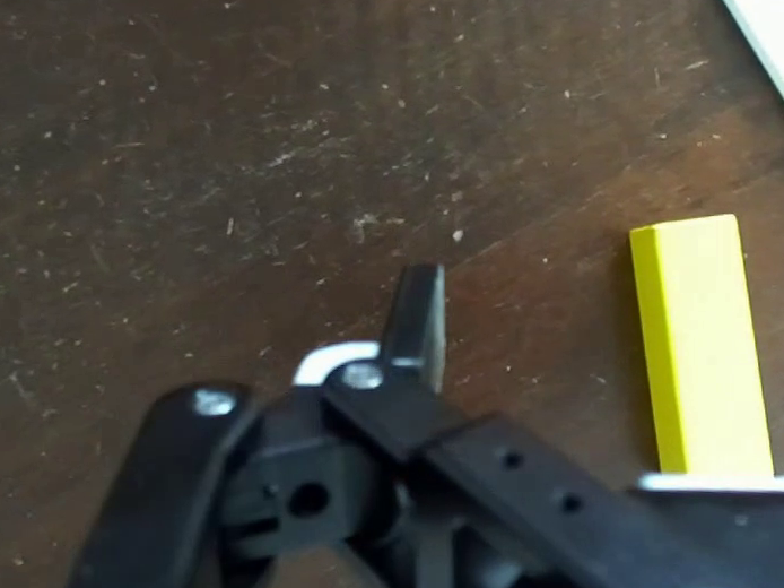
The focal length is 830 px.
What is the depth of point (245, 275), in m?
0.26
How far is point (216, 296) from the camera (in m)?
0.25
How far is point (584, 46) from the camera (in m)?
0.28
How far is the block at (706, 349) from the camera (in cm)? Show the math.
Actual size ≈ 3.5 cm
Endpoints: (644, 359), (755, 343)
Size in pixels = √((755 - 644)² + (359 - 343)²) = 112 px
Distance from the camera = focal length × actual size / size in pixels = 830 × 3.5 / 112 = 25.9 cm
